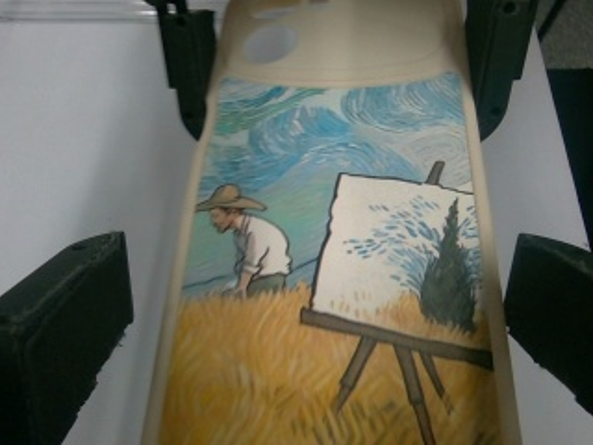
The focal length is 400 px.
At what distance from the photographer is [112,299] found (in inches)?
3.10

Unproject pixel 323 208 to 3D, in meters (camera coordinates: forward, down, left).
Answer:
(0.105, -0.004, -0.007)

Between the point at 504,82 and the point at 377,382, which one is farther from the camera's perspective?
the point at 504,82

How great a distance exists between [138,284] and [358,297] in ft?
0.492

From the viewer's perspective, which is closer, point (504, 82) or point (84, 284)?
point (84, 284)

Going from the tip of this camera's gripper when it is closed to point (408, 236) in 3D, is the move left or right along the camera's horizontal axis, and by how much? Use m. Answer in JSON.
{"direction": "right", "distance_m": 0.022}

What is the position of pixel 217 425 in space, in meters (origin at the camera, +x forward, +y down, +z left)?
(0.085, 0.043, 0.017)

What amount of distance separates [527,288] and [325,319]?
1.67 inches

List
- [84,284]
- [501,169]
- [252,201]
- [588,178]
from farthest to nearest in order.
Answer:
[588,178] → [501,169] → [252,201] → [84,284]

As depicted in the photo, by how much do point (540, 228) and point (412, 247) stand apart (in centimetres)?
16.0

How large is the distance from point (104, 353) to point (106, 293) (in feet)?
0.038

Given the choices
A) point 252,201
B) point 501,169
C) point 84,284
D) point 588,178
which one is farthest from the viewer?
point 588,178

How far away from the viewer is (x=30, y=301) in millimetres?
61

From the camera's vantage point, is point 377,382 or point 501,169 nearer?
point 377,382

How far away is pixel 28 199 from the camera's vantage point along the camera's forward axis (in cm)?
22.5

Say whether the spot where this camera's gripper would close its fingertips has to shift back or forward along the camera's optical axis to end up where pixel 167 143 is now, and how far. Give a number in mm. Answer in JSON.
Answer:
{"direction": "forward", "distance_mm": 125}

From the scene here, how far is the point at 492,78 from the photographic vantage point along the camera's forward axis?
117mm

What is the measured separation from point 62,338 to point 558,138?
0.272 meters

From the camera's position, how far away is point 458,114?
11.5cm

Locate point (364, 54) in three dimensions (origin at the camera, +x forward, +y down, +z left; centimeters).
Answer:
(11.5, -4.8, -1.9)

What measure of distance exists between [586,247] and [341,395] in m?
0.196

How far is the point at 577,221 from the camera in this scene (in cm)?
22.3

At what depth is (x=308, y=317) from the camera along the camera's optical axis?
94 mm

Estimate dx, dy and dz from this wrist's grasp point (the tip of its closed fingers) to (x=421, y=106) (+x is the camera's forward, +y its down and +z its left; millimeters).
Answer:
(3, -41, -31)

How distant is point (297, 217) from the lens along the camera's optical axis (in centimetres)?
10.4

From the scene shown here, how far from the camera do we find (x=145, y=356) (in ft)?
0.639

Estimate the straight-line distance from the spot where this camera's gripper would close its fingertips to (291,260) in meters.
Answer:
0.016
